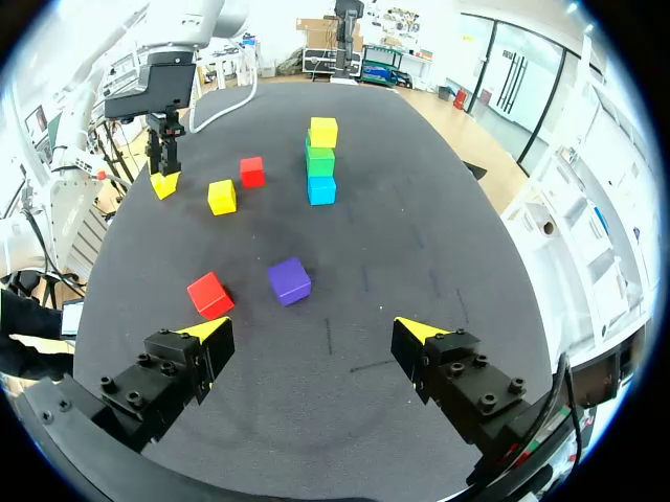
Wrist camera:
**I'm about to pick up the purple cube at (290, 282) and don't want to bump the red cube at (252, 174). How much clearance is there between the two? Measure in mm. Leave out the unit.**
140

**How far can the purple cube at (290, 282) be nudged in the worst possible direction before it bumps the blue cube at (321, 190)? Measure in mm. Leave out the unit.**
96

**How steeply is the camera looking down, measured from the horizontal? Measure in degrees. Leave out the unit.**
57

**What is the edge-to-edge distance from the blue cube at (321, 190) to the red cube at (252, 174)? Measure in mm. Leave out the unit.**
64

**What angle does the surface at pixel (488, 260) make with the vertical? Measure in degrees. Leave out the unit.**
90

